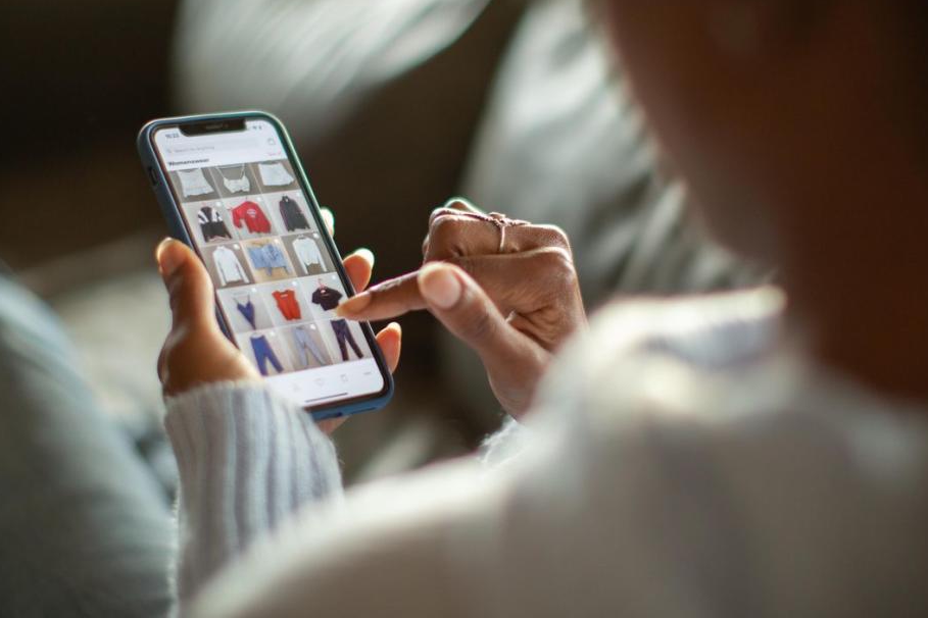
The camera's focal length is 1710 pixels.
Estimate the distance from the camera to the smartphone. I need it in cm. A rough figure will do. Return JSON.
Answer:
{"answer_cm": 73}
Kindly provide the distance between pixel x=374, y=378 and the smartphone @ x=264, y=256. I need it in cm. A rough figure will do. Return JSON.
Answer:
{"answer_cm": 7}
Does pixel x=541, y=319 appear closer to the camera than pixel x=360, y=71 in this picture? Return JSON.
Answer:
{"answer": true}
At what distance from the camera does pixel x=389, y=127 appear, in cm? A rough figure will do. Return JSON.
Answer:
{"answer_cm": 103}
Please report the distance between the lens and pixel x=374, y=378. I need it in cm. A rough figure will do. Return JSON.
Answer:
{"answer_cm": 73}
